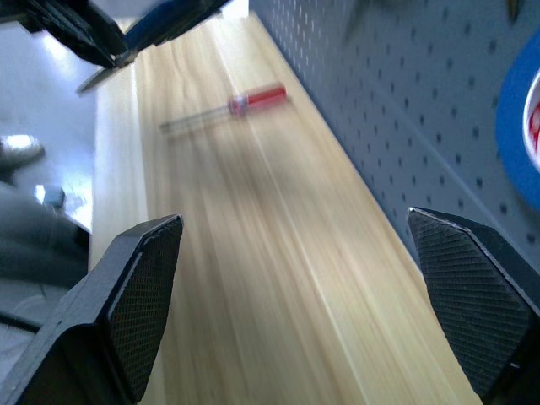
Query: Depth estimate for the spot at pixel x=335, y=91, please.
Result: 43.1 cm.
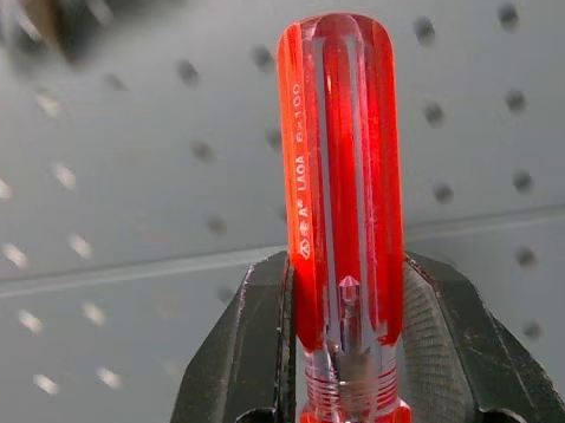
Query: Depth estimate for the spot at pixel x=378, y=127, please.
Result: 8.5 cm.
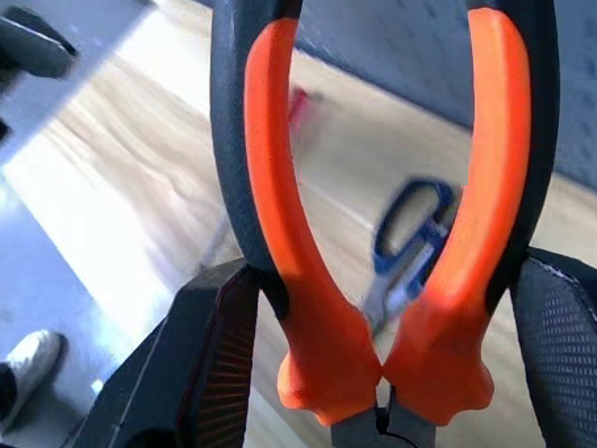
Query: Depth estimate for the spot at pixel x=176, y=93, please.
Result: 53.6 cm.
